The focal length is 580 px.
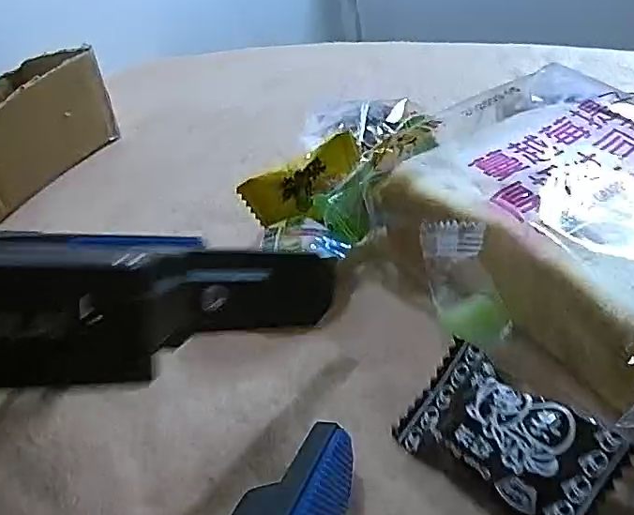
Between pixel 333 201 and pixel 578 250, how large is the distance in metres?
0.087

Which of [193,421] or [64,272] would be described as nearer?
[64,272]

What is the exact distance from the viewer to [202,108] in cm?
37.3

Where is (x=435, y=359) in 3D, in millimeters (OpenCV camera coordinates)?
(31, 27, 150)

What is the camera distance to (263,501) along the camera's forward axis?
93mm

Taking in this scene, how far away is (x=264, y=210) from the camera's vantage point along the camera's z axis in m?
0.210

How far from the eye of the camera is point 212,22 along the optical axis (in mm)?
676

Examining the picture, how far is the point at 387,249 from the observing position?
187 millimetres

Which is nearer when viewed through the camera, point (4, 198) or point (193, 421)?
point (193, 421)

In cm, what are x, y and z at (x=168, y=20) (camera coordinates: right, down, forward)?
(-18.7, -27.0, 62.1)

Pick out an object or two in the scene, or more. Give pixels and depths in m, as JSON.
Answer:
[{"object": "black patterned packet", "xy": [516, 444], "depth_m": 0.108}]

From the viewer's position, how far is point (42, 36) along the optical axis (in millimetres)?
494

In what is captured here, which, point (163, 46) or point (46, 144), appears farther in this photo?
point (163, 46)

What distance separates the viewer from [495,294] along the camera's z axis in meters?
0.133

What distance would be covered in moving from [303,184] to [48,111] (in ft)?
0.749

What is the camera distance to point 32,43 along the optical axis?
0.486 m

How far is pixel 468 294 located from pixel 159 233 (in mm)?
158

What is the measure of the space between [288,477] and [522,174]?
9.6cm
